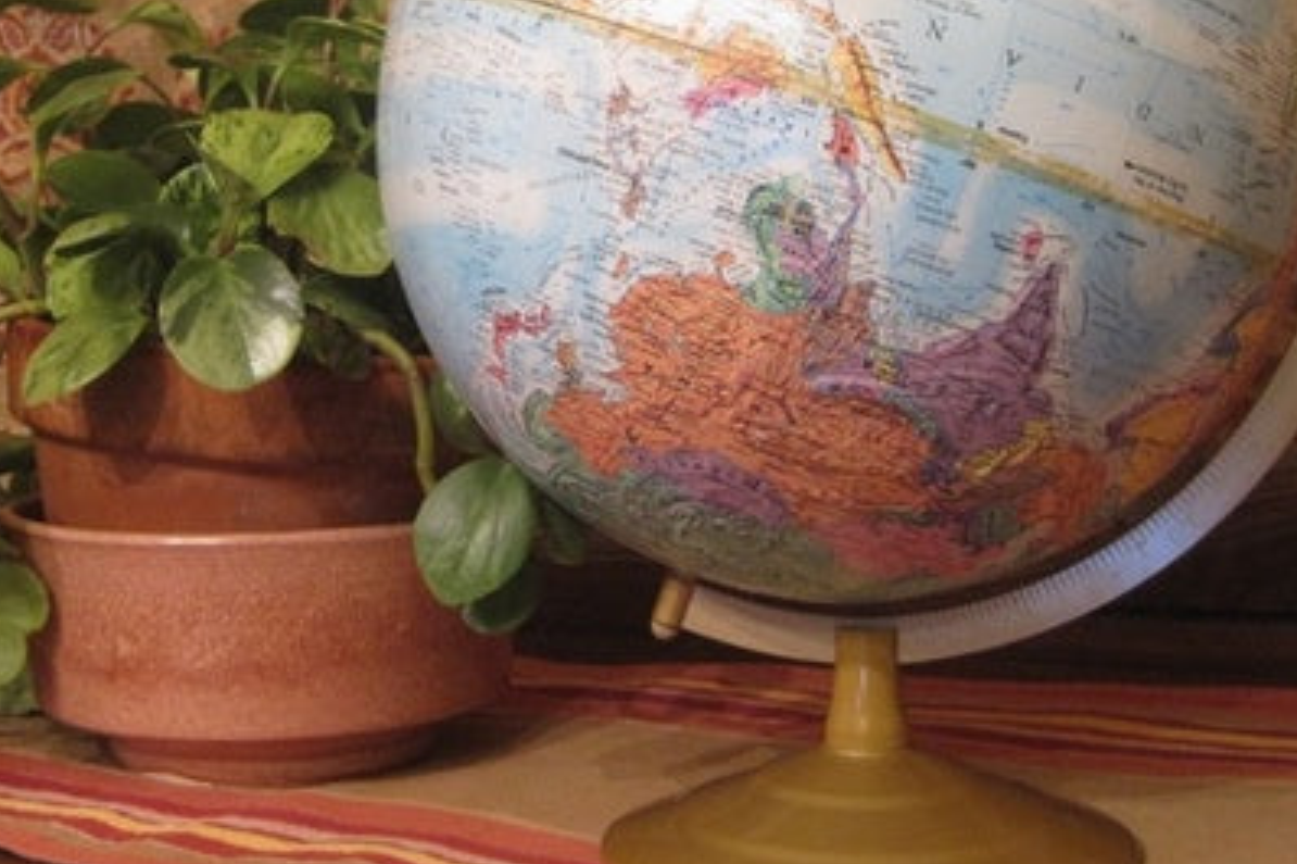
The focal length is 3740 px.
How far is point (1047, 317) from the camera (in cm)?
111.4
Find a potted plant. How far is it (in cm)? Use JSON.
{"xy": [60, 295], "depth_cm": 131.7}
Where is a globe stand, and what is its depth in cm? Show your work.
Pixel: (871, 829)
Opposite edges: (617, 823), (1138, 849)
Size in the image = √((1138 - 617)² + (849 - 823)²) = 522 px
Real size ≈ 16.9 cm
Depth = focal length · real size / size in the image = 3740 · 16.9 / 522 = 121.1 cm
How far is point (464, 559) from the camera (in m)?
1.251
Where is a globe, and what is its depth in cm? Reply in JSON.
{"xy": [878, 174], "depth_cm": 109.7}
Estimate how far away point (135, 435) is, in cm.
133.4
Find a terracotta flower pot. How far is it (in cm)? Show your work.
Pixel: (252, 650)
Opposite edges: (43, 630), (500, 676)
Size in the image = √((500 - 43)² + (676 - 630)²) = 459 px
Real size ≈ 16.3 cm
Depth = focal length · real size / size in the image = 3740 · 16.3 / 459 = 132.8 cm
